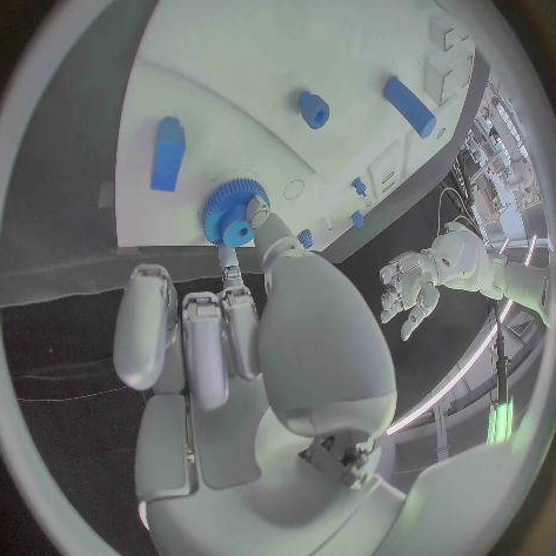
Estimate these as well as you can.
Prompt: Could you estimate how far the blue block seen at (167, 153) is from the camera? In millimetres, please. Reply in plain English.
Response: The range from the camera to the blue block seen at (167, 153) is 45 millimetres.

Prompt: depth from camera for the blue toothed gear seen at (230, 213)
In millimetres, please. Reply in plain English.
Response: The range from the camera to the blue toothed gear seen at (230, 213) is 115 millimetres.

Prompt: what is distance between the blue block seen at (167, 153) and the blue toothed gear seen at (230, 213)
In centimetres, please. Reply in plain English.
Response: The estimated distance from the blue toothed gear seen at (230, 213) to the blue block seen at (167, 153) is 7.0 centimetres.

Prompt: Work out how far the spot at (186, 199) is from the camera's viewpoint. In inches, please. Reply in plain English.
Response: Looking through the camera, the spot at (186, 199) is about 3.8 inches away.

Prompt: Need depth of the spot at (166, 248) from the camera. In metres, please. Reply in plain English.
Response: The spot at (166, 248) is at a depth of 0.132 metres.

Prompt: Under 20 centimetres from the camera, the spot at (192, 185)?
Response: yep

